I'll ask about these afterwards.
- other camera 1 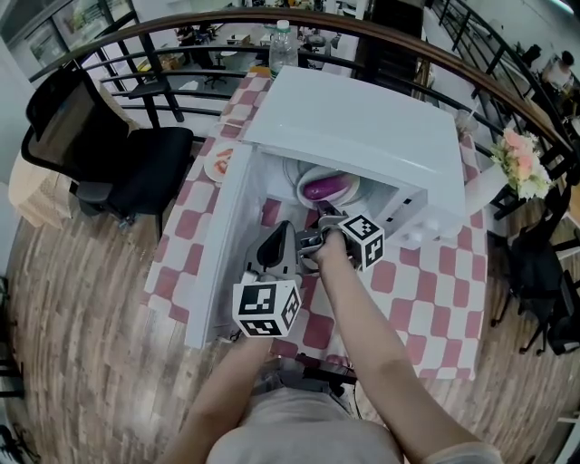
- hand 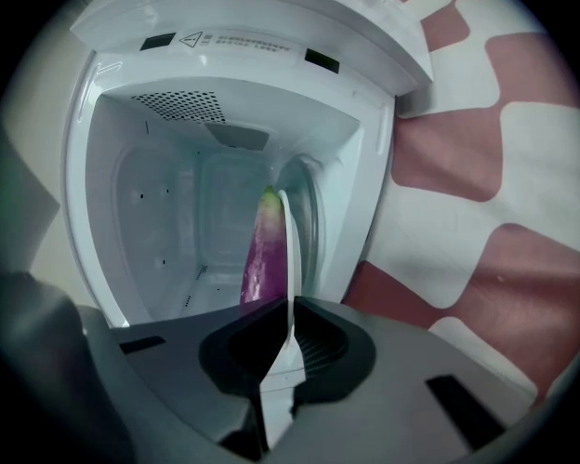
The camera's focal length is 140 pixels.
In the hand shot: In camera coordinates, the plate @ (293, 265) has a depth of 0.108 m.
